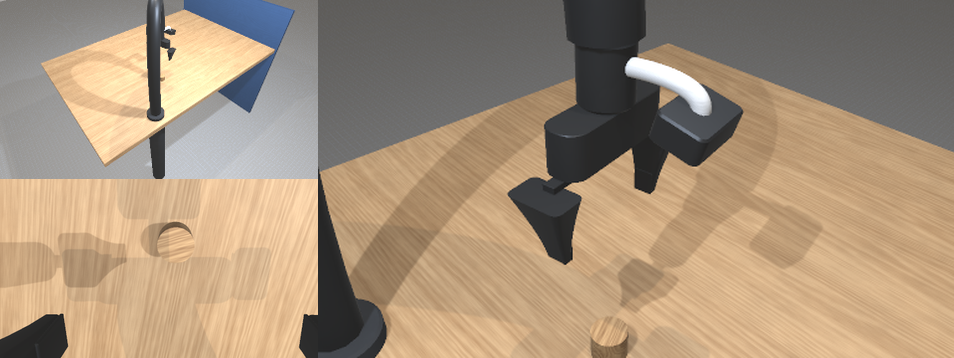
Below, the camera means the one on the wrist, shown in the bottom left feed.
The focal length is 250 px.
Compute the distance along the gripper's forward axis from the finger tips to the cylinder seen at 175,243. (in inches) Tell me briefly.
The axial distance from the jaws to the cylinder seen at 175,243 is 5.4 inches.
